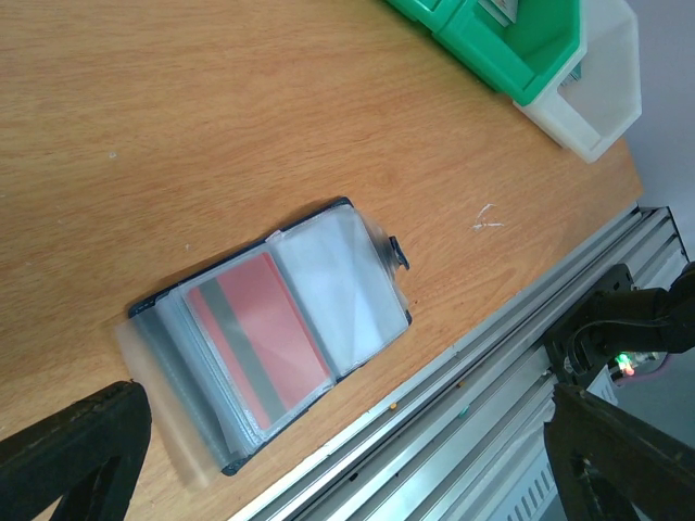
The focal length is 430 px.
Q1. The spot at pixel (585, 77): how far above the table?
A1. 26mm.

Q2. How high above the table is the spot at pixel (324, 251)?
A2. 15mm.

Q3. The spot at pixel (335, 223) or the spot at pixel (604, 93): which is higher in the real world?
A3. The spot at pixel (604, 93).

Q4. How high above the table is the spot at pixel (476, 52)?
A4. 34mm.

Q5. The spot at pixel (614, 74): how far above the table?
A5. 59mm.

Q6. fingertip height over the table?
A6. 156mm.

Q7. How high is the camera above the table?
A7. 239mm.

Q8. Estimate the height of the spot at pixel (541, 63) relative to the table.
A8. 50mm.

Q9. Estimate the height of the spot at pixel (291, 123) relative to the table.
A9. 0mm.

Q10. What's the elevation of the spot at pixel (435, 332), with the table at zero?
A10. 0mm.

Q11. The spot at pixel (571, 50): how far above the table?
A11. 75mm.

